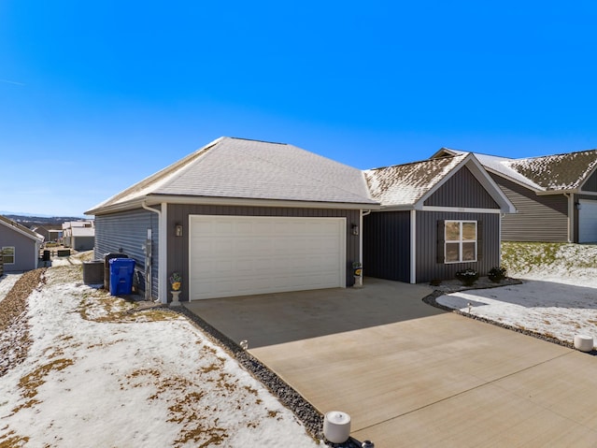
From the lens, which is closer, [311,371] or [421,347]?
[311,371]

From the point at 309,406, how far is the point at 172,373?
192 cm

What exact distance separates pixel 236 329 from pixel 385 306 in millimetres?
3853

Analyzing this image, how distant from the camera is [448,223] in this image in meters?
12.4

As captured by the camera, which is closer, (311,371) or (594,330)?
(311,371)

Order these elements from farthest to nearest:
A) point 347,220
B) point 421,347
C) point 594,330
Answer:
point 347,220
point 594,330
point 421,347

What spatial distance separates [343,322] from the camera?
7032mm

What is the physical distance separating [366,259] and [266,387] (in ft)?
32.2

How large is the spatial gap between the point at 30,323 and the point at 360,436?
725cm

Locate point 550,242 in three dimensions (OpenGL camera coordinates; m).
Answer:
(13.33, -0.99, -18.17)

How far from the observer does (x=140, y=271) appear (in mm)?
10088

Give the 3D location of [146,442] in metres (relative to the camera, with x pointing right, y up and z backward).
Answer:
(-1.35, -1.94, -3.05)

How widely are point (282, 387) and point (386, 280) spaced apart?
8923mm

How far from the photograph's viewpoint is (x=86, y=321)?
703 cm

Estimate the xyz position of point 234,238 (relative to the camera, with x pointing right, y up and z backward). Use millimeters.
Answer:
(-1703, -401, -9217)

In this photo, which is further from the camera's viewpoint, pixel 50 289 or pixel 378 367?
pixel 50 289

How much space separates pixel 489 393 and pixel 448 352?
1.37 m

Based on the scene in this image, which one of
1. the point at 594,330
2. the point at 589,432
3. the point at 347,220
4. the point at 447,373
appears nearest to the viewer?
the point at 589,432

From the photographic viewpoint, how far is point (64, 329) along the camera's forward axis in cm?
647

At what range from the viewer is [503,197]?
13.3 meters

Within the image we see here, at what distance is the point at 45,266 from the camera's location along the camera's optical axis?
19764 millimetres

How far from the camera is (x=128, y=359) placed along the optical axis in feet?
16.2

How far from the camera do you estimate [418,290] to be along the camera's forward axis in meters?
10.5
